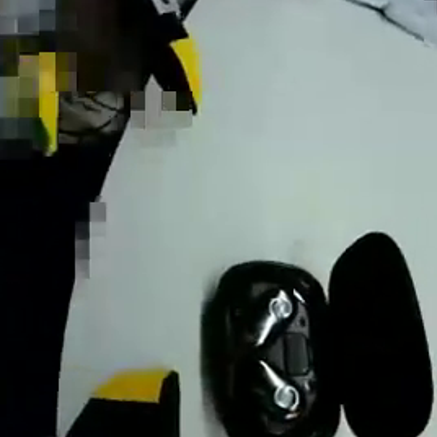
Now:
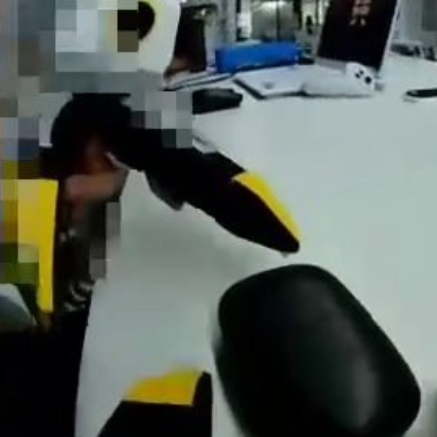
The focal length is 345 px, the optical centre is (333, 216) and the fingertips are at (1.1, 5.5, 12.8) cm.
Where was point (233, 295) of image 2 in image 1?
[232, 275]
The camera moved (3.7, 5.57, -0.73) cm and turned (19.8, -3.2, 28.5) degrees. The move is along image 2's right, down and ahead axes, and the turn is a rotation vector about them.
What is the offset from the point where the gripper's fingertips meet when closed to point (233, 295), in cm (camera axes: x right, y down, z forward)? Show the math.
Match in image 1: (232, 275)
Lens distortion: small
Without the rotation = (232, 275) rotated by (-19.8, 3.2, -28.5) degrees = (316, 449)
Parallax in y = 449 - 295 = 154 px
Pixels from centre = 449 - 216 = 233 px
Depth = (focal length × move down - pixels from centre × move ahead) / parallax = (345 × 5.57 - 233 × (-0.73)) / 154 = (1921.65 - (-170.09)) / 154 = 2091.74 / 154 = 13.6 cm
Right of the camera ≈ -4.1 cm
Down from the camera ≈ 3.3 cm
Offset = (right, down, depth) - fingertips = (-4.1, 3.3, 13.6) - (1.1, 5.5, 12.8) = (-5.2, -2.2, 0.8) cm
Would the fingertips close on that exact spot? no
